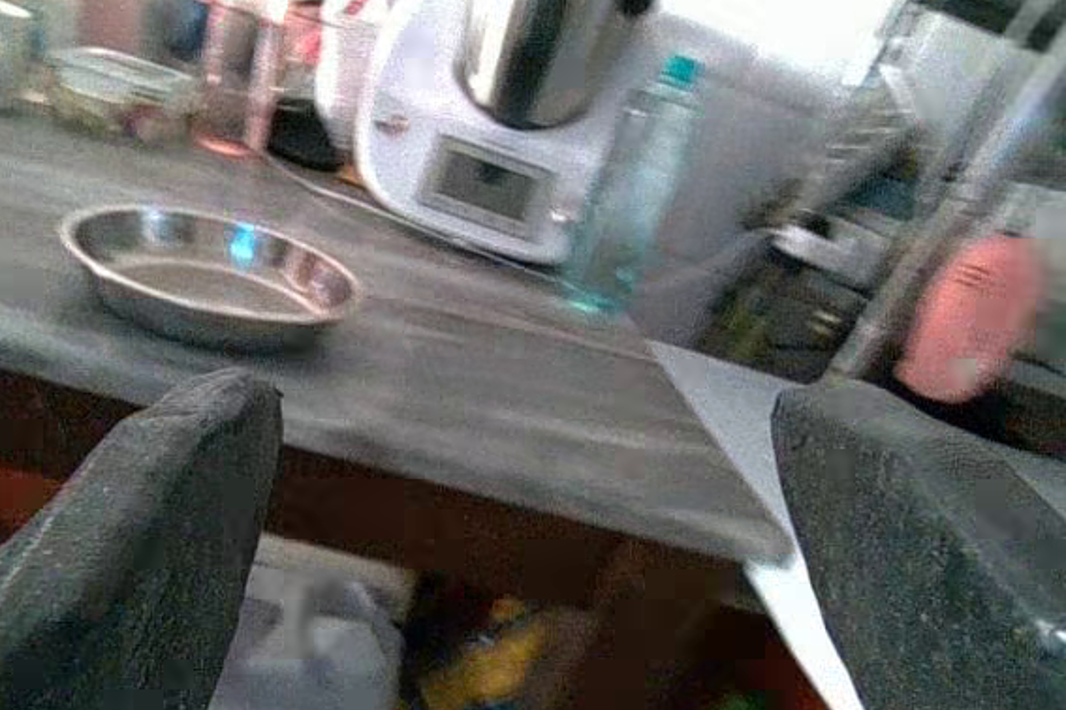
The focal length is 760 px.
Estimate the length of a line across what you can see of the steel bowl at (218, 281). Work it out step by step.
Actual size ≈ 14.3 cm
Edges: (70, 252), (354, 309)
Size in the image = √((354 − 70)² + (309 − 252)²) = 290 px
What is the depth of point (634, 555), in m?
0.406
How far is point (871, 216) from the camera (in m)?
0.826
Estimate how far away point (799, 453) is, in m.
0.094
